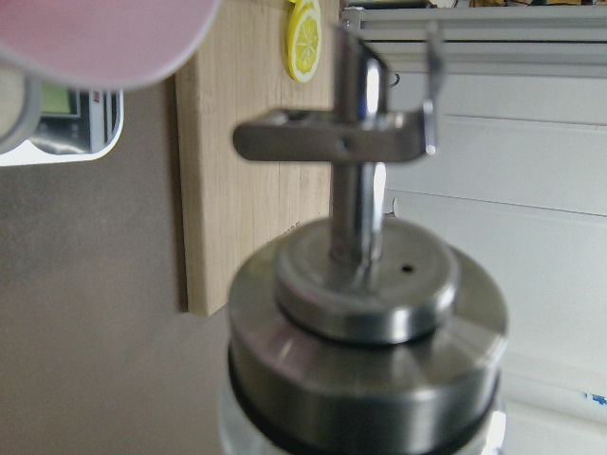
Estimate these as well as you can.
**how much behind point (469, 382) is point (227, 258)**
18.6 cm

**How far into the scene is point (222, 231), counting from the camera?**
30.2 cm

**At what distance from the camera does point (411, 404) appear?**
12.2 cm

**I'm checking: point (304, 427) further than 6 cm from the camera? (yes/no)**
yes

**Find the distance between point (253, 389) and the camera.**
14.0 cm

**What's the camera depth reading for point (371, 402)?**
12.1 cm

